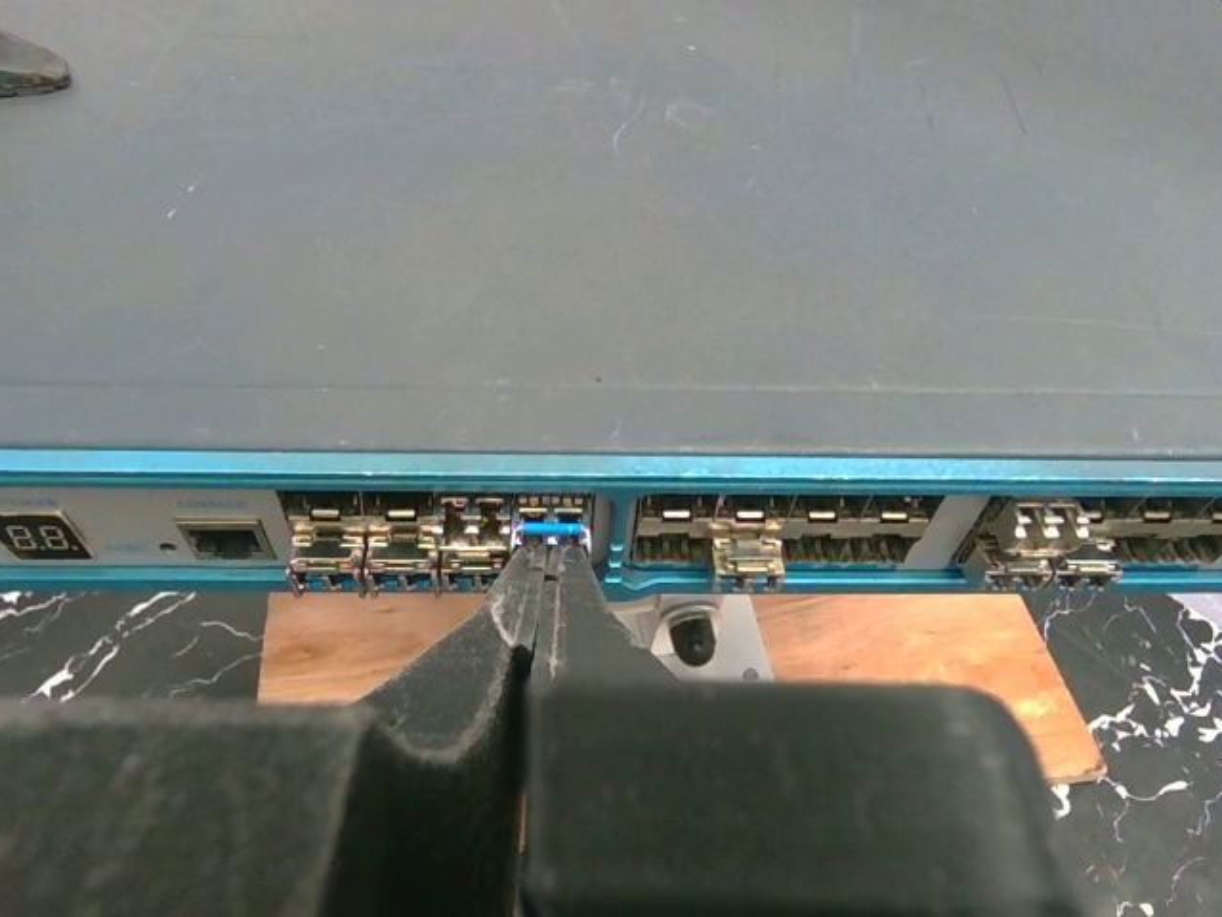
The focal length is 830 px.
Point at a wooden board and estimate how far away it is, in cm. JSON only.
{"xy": [848, 639], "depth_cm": 46.9}
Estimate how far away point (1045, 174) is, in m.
0.210
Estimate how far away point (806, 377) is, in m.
0.159
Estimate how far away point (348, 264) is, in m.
0.175
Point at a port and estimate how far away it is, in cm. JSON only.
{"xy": [226, 539], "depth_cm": 16.1}
